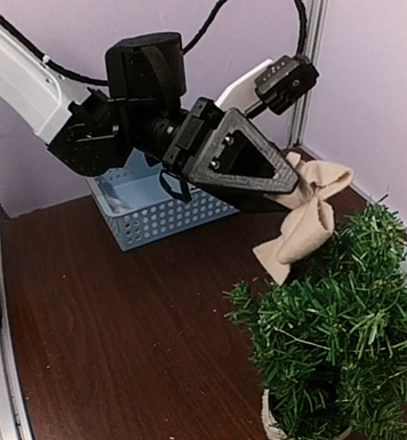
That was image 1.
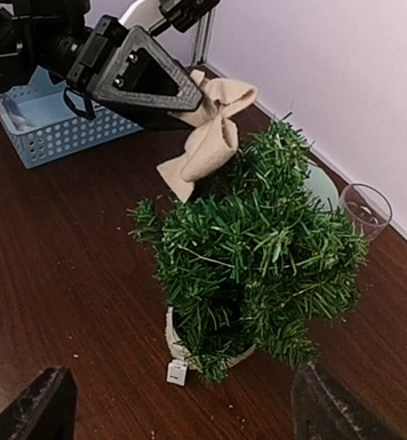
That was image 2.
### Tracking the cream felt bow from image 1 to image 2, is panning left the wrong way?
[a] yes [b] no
b

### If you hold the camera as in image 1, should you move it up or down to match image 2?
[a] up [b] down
b

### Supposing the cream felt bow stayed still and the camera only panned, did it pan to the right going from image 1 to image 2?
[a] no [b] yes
b

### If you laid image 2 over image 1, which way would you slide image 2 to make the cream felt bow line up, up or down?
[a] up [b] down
b

